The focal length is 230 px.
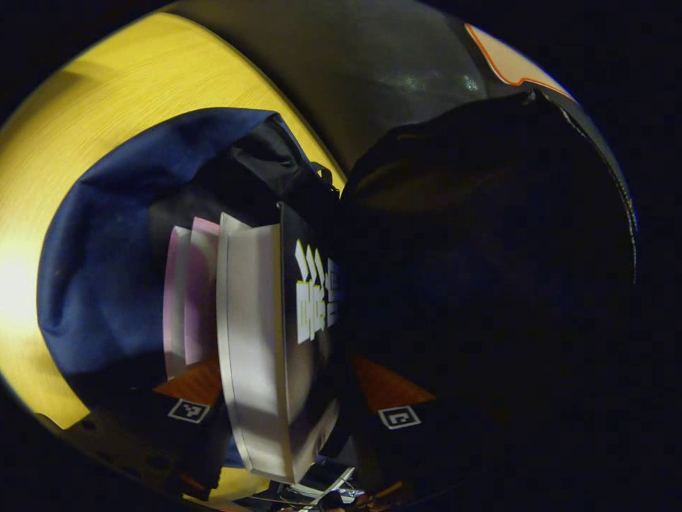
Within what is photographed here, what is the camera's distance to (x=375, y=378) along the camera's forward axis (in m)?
0.100

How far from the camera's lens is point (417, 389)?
8.4 centimetres

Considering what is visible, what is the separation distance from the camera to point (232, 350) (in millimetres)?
69

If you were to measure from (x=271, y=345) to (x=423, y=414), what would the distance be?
0.065 meters

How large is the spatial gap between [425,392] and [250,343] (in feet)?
0.260

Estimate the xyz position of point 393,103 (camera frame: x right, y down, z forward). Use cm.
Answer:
(7.0, -19.6, 20.1)

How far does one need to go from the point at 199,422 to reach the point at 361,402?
0.066 meters

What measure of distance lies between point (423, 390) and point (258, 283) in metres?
0.090

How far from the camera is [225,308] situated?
7.2 centimetres

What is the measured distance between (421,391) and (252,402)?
0.072 metres

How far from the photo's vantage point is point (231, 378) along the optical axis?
0.219 ft

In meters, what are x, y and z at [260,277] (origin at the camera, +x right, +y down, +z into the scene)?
(-0.027, 0.008, 0.072)

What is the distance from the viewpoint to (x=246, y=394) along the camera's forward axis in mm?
65

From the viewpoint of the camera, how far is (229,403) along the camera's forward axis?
6.2cm

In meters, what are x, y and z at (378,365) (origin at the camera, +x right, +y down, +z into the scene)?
(0.024, 0.072, 0.117)

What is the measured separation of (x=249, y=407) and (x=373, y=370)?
0.231 feet

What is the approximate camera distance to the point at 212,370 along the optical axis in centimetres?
9.3

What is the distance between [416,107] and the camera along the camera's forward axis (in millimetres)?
197
